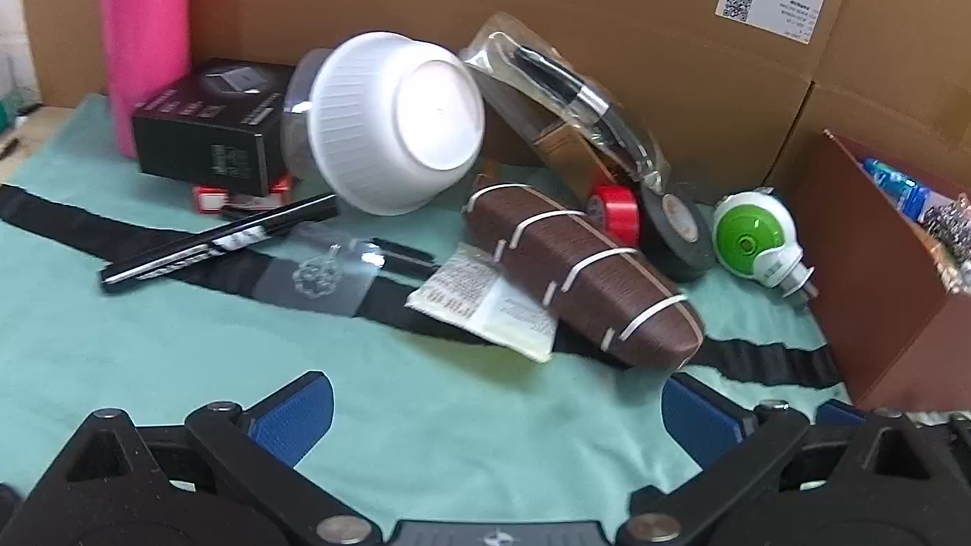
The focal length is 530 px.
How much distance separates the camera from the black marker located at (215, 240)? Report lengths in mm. I'd estimate 246 mm.
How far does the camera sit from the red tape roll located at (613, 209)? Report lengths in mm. 303 mm.
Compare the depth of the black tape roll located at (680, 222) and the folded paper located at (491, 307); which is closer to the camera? The folded paper, it seems.
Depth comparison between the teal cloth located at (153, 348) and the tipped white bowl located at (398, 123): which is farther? It would be the tipped white bowl.
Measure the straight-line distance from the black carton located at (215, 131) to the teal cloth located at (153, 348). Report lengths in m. 0.121 m or so.
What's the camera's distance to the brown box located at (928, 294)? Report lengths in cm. Close to 21.1 cm.
